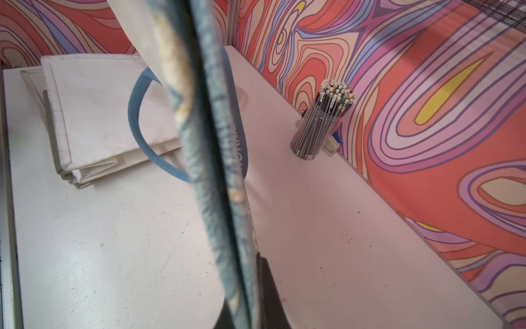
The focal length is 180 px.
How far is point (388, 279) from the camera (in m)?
0.388
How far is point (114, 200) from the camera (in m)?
0.360
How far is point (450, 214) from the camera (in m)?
0.432
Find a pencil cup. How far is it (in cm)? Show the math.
Position in the image: (318, 125)
Edges: (300, 158), (325, 112)
Span in the image = √((325 − 300)² + (158 − 112)²) = 52 px
True span ≈ 13.9 cm
Depth = focal length × true span / span in the image = 180 × 13.9 / 52 = 48.1 cm
